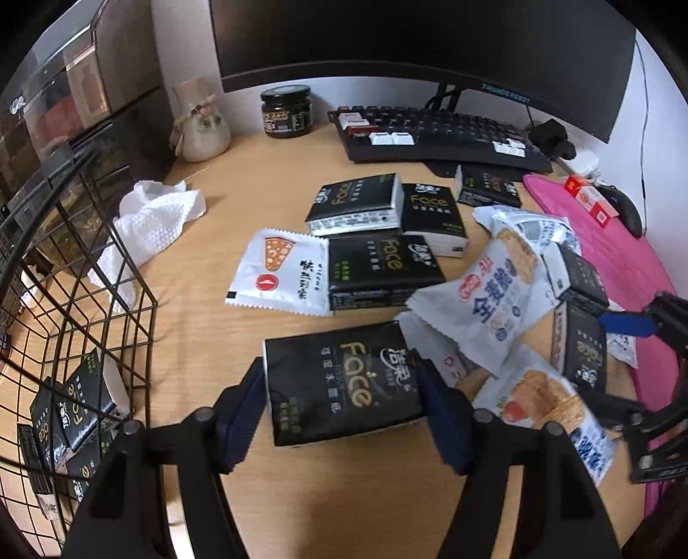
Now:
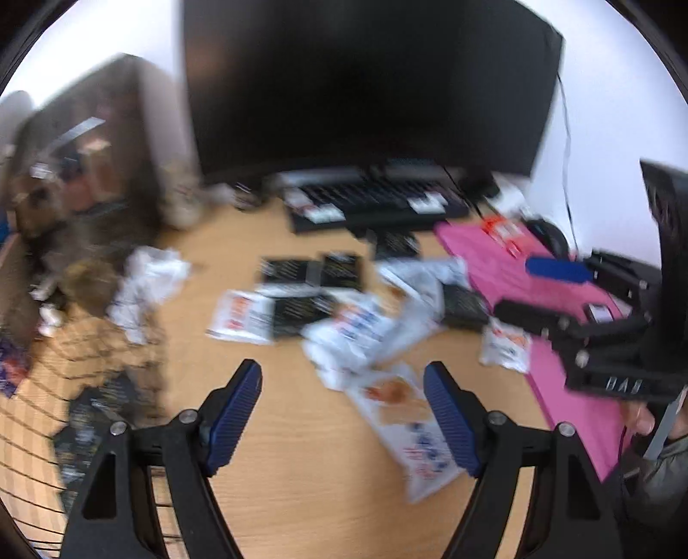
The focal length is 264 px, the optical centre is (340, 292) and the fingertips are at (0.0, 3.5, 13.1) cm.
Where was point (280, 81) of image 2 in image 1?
out of view
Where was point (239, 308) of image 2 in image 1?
[276, 256]
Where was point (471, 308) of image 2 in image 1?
[592, 285]
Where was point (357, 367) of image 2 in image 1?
[491, 359]
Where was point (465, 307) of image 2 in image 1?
[588, 281]
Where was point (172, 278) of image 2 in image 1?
[177, 217]
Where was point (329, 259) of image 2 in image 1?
[412, 187]
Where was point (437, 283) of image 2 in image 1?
[555, 240]
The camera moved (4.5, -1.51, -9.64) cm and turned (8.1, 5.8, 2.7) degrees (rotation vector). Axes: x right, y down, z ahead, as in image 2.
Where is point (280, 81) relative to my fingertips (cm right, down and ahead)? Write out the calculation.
Match in image 1: out of view, so can't triangulate
Depth: about 19.6 cm
Right of the camera: about -6.0 cm
Down from the camera: about -21.2 cm
From the fingertips = (right, down, depth) - fingertips = (-6.0, -21.2, 19.6) - (0.0, 3.5, 13.1) = (-6.0, -24.7, 6.5) cm
Would closing now pinch that exact spot? no
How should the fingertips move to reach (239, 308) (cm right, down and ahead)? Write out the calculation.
Match in image 1: (276, 256)
Lens distortion: too large to triangulate
Depth: about 25.9 cm
Right of the camera: about -10.5 cm
Down from the camera: about 1.7 cm
From the fingertips = (right, down, depth) - fingertips = (-10.5, 1.7, 25.9) - (0.0, 3.5, 13.1) = (-10.5, -1.8, 12.8) cm
Would closing now pinch that exact spot? no
